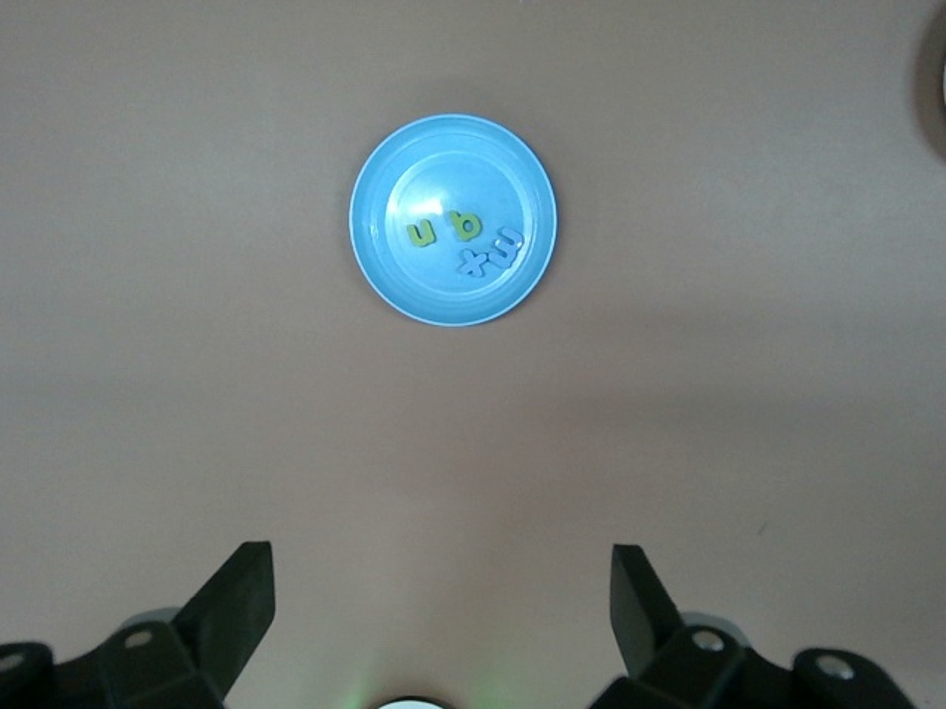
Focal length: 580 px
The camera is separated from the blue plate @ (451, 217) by 0.564 metres.
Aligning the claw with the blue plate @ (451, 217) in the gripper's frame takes 0.016 metres left and 0.167 metres up.
